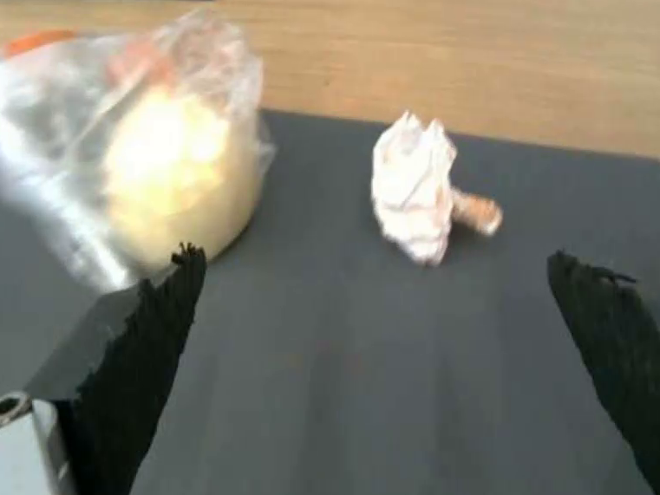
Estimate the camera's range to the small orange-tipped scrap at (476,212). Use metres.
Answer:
0.214 metres
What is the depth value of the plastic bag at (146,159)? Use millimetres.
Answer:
182 millimetres
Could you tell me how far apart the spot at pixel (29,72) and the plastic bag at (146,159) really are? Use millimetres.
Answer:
50 millimetres
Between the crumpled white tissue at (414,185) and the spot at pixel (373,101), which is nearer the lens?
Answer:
the crumpled white tissue at (414,185)
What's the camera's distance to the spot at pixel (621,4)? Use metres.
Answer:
0.425 metres
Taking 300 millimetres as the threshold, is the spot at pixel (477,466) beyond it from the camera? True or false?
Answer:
false
